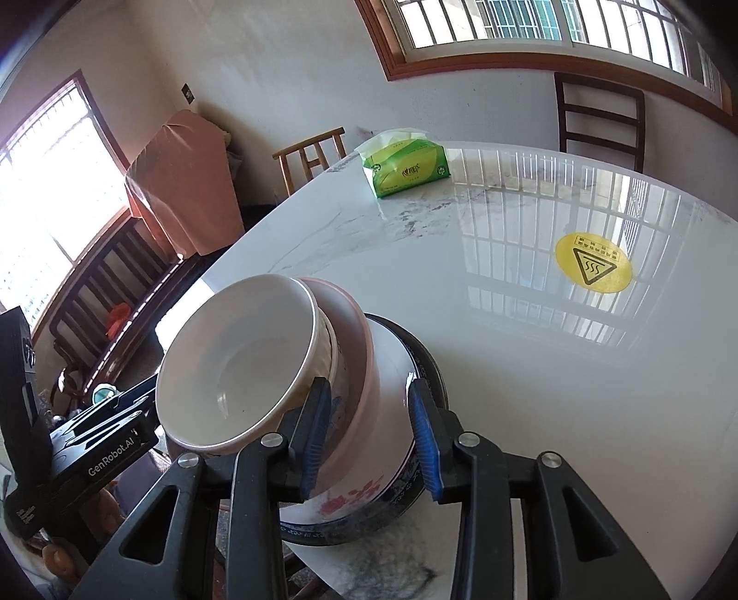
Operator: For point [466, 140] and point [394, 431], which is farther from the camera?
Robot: point [466, 140]
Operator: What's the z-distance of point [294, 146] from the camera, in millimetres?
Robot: around 1255 mm
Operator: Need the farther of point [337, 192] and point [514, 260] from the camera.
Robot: point [337, 192]
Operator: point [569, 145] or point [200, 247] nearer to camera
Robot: point [569, 145]
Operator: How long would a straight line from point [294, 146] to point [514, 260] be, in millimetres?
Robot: around 1387 mm
